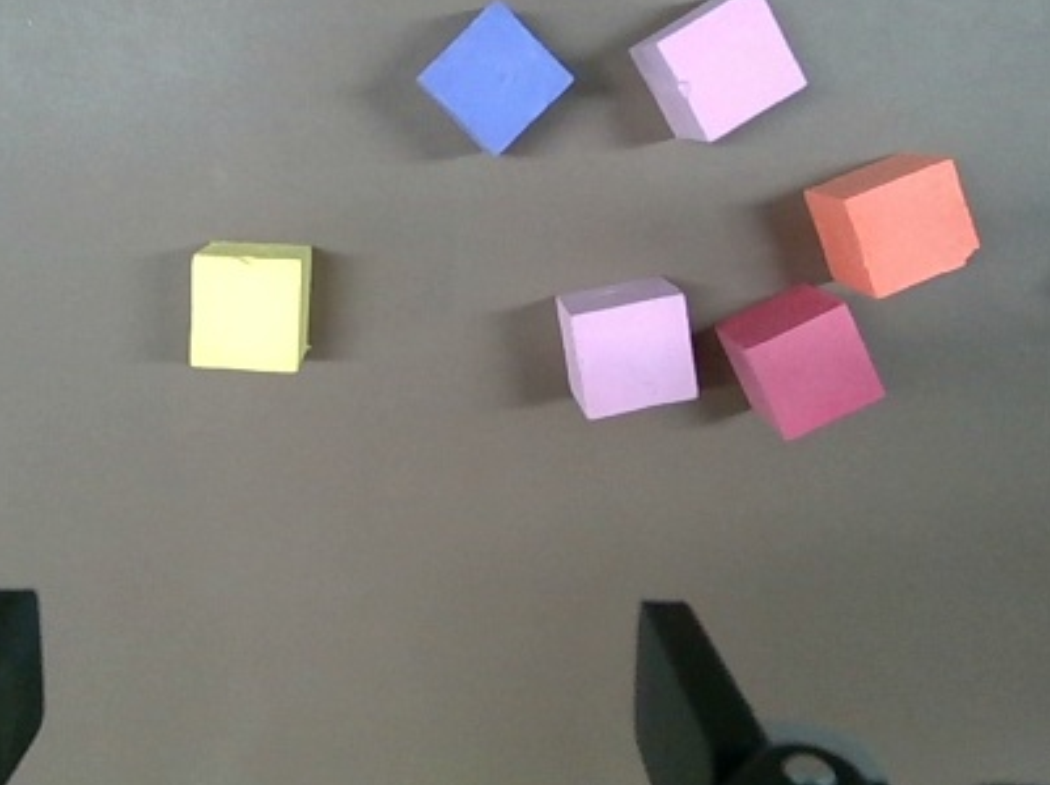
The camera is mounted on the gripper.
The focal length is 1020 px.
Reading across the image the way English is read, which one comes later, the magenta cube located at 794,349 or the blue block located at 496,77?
The magenta cube.

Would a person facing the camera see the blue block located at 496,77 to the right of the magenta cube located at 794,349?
Yes.

